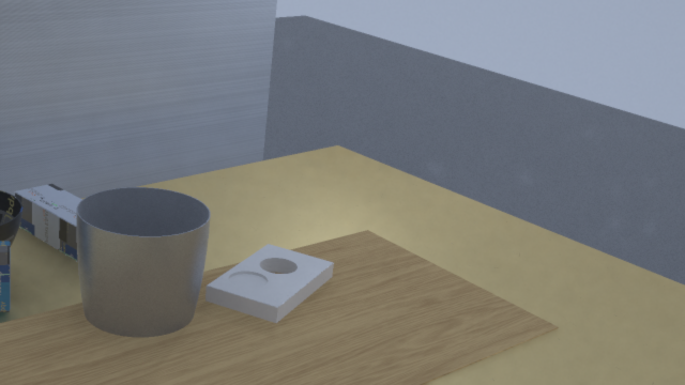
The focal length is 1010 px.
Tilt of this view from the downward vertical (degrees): 70
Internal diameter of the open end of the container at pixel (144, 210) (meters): 0.125
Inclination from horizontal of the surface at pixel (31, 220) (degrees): 90
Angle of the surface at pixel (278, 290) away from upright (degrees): 90
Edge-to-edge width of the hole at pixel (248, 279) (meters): 0.042
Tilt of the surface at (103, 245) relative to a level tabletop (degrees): 89
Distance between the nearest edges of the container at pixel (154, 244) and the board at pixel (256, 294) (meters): 0.014
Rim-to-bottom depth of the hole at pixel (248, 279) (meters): 0.003
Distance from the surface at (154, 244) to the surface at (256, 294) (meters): 0.152
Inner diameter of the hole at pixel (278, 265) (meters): 0.042
